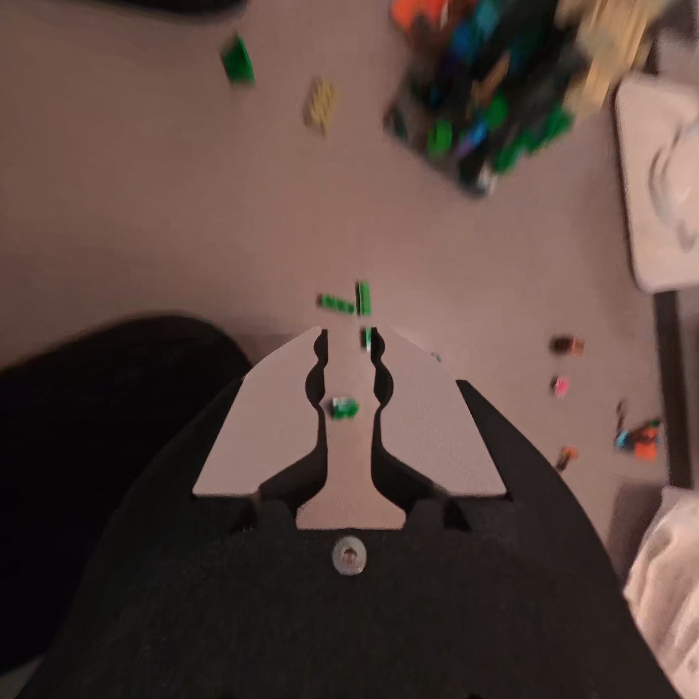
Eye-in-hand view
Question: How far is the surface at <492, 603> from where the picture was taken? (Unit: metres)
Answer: Roughly 0.044 metres.

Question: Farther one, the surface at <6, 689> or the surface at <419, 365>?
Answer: The surface at <6, 689>.

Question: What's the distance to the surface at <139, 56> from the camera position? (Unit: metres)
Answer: Roughly 0.164 metres.

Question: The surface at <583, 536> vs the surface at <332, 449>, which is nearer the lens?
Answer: The surface at <583, 536>.

